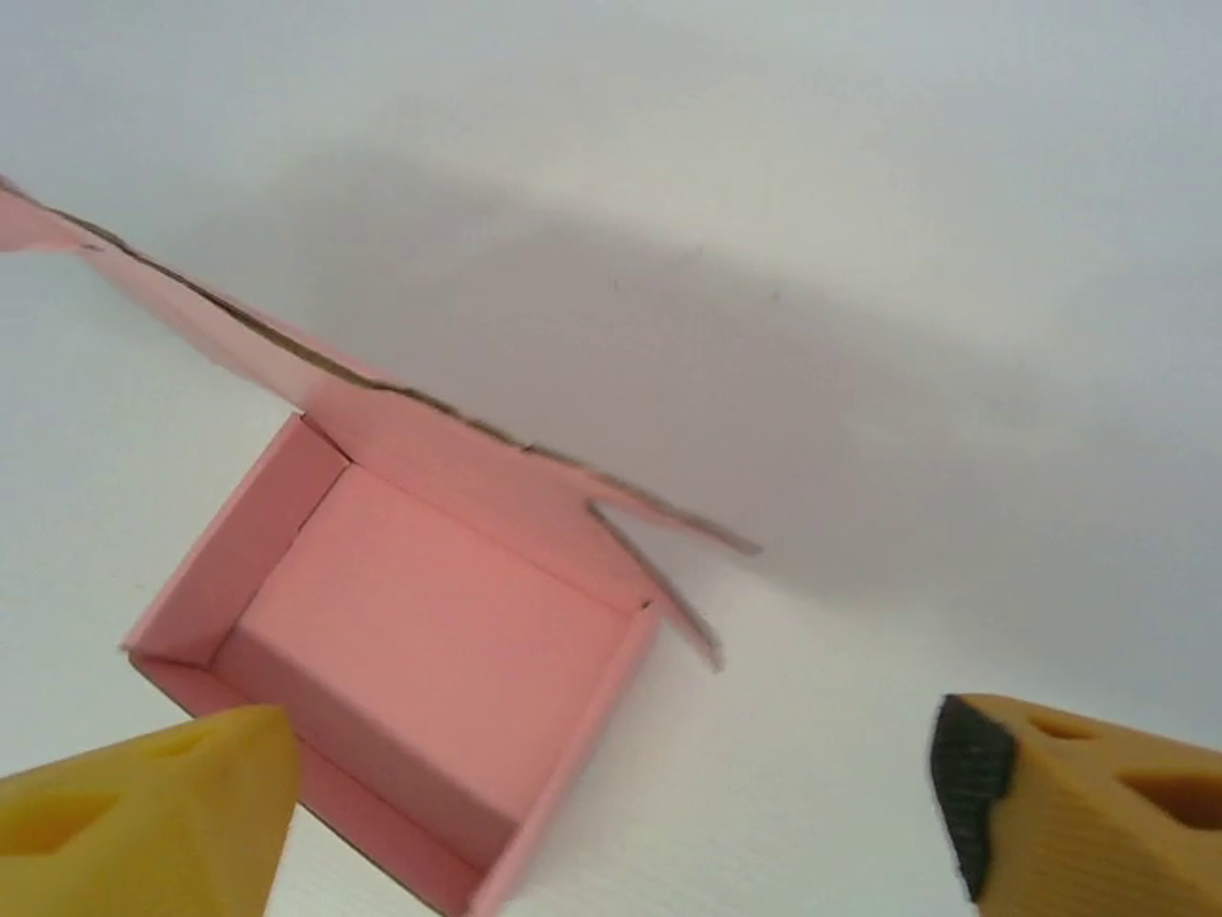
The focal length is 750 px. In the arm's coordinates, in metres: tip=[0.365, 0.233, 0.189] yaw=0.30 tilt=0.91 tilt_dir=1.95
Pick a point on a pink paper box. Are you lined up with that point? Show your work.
Pink paper box: pixel (413, 577)
Where the gripper would land if lowered vertically: (675, 786)
Error right in the picture ≈ -0.097 m
Error up in the picture ≈ 0.074 m
Picture right, in the arm's axes = (cos(yaw), sin(yaw)) = (cos(0.30), sin(0.30)) = (0.955, 0.296)
Picture up, in the arm's axes = (-sin(yaw), cos(yaw)) = (-0.296, 0.955)
Move = error right * picture right + error up * picture up = -0.097 * (0.955, 0.296) + 0.074 * (-0.296, 0.955) = (-0.115, 0.042) m
Goal = tip + move = (0.365, 0.233) + (-0.115, 0.042) = (0.250, 0.275) m
Length of the move = sqrt((-0.115)^2 + 0.042^2) = 0.122 m
Lined up (within 0.02 m)? 0.122 >= 0.02, so no
